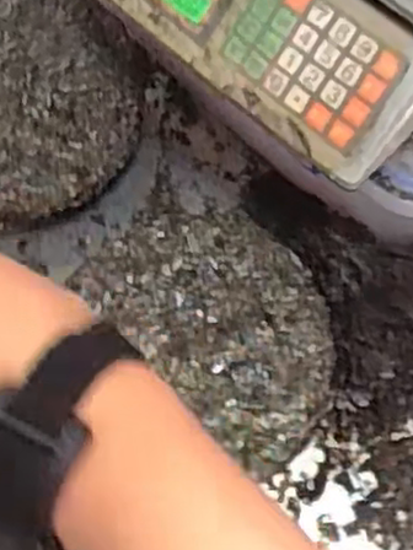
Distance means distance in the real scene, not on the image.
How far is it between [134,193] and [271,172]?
0.378ft

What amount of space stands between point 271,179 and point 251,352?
0.535 ft

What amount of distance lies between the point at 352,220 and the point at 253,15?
19.2 cm

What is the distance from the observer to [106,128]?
2.219 feet

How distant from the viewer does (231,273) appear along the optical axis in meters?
0.649

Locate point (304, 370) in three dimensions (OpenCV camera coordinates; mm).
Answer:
(70, 66, 625)

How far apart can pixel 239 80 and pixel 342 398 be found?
9.75 inches

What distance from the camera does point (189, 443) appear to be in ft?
0.911

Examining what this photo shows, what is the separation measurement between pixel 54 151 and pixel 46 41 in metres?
0.097

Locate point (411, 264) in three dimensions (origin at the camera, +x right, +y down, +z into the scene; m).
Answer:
(0.151, -0.007, 0.634)

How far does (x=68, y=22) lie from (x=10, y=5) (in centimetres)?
5.0

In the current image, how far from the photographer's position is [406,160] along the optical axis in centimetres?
54.9

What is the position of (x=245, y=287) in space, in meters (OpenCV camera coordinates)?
(0.029, 0.009, 0.646)

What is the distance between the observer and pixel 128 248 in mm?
658

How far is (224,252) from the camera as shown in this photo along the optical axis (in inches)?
25.70

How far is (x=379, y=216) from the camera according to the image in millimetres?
641

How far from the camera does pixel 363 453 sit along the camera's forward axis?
2.094 ft

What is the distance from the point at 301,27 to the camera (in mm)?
519
